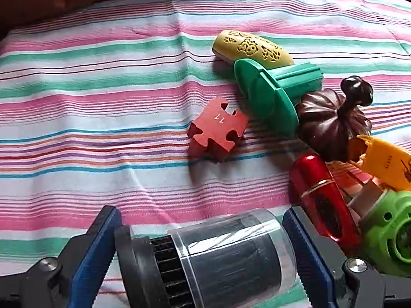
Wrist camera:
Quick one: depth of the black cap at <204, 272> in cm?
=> 8.3
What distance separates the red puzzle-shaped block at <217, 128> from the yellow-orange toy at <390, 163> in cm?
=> 11.9
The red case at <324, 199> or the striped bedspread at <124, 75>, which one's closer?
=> red case
